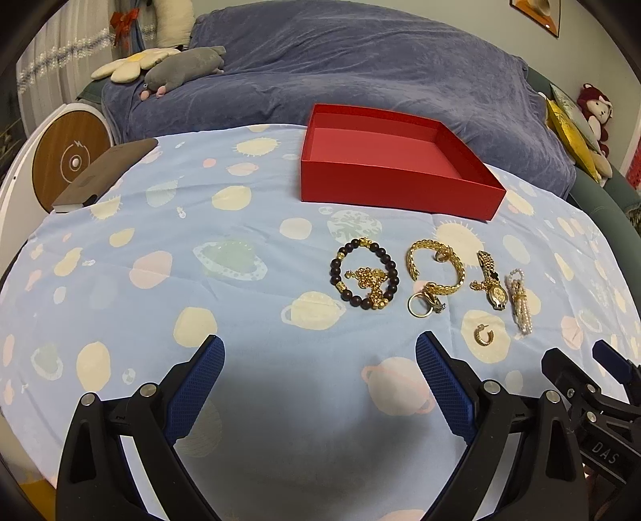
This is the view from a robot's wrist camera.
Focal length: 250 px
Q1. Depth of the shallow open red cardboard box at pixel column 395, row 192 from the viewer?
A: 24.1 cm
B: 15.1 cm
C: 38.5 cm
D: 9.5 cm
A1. A: 24.1 cm

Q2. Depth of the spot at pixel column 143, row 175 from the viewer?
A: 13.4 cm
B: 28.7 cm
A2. B: 28.7 cm

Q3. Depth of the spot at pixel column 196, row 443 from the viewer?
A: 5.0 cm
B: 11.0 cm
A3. B: 11.0 cm

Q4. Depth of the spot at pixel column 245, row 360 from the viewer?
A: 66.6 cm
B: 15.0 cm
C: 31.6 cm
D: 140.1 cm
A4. B: 15.0 cm

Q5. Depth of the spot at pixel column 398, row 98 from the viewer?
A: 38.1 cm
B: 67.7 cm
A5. B: 67.7 cm

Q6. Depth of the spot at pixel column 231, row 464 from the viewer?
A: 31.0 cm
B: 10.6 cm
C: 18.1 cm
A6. B: 10.6 cm

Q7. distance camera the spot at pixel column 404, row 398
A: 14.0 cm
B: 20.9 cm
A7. A: 14.0 cm

